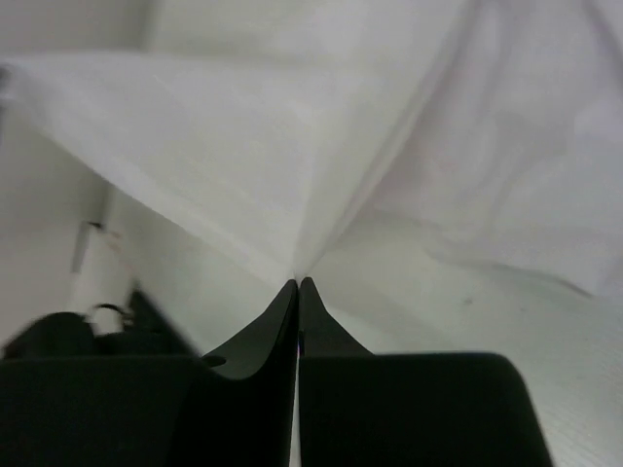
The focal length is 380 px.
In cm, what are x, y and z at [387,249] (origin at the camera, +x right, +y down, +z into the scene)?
(5.3, 0.9, 27.2)

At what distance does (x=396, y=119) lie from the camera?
0.866ft

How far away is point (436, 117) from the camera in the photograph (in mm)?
253

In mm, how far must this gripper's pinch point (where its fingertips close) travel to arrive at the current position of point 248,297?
226

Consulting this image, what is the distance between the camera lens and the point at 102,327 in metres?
0.575

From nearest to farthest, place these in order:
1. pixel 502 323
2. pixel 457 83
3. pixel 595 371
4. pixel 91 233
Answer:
1. pixel 595 371
2. pixel 502 323
3. pixel 457 83
4. pixel 91 233

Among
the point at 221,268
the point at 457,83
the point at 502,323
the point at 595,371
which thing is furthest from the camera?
the point at 221,268

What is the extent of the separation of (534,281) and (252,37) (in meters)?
0.338

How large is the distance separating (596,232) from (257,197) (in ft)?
0.650

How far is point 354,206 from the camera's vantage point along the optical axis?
11.06 inches

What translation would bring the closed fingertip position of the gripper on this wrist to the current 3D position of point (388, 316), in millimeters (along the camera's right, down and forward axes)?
(58, 37, 119)

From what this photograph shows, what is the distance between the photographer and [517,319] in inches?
8.47

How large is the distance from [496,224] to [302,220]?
4.80 inches

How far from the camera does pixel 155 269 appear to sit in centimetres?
48.4

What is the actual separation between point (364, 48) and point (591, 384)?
0.261 metres

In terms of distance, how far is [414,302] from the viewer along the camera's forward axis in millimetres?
256

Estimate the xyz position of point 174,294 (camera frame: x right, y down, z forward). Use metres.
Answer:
(-0.163, 0.067, 0.450)

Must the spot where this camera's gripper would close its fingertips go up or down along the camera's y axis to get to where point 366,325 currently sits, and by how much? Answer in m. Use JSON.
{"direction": "down", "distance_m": 0.045}

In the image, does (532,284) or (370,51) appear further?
(370,51)

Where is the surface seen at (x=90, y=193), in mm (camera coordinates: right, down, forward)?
(-372, -73, 632)

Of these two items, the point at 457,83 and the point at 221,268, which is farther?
the point at 221,268

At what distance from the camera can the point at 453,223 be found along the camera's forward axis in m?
0.243

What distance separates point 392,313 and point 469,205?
3.50 inches

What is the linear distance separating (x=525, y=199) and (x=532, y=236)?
0.070 ft

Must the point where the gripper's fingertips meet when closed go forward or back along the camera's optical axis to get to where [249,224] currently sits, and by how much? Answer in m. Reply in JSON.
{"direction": "forward", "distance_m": 0.113}

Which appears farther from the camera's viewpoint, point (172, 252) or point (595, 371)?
point (172, 252)

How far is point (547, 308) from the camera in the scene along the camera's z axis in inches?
8.10
